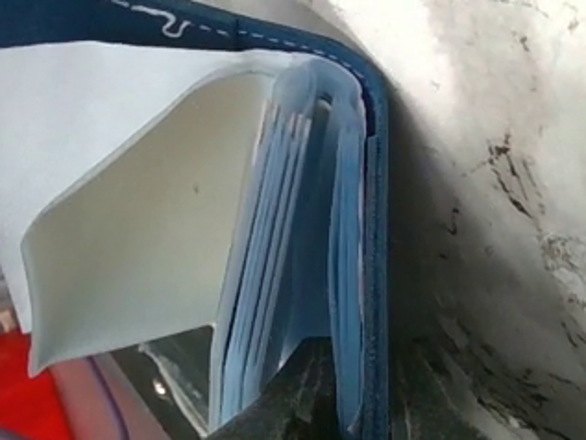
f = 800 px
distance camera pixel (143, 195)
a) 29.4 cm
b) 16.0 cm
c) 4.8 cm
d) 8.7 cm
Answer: b) 16.0 cm
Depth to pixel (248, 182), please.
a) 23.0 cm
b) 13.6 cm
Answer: b) 13.6 cm
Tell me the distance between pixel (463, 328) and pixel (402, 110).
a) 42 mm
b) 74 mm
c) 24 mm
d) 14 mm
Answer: a) 42 mm
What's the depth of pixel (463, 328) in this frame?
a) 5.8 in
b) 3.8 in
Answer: a) 5.8 in
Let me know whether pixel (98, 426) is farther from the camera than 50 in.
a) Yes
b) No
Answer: b) No
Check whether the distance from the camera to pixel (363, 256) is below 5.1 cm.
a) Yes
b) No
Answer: b) No
